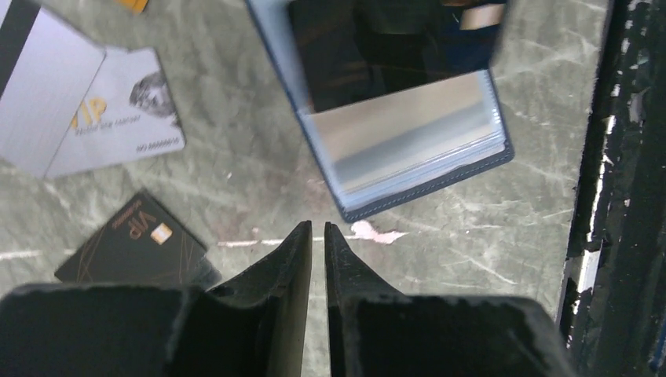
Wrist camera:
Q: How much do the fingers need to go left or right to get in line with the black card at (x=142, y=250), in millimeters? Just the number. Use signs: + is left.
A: 110
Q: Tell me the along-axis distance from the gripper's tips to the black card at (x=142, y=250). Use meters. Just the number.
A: 0.02
